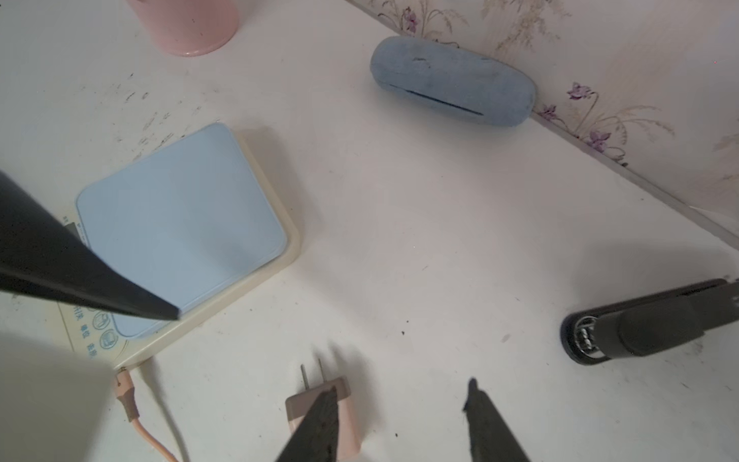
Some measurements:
pixel [26, 222] z-depth - 106 mm
the scale at [181, 224] distance from lens - 271 mm
distance from camera to pixel [403, 105] - 337 mm
pixel [637, 105] depth - 285 mm
pixel [113, 257] distance from lens - 265 mm
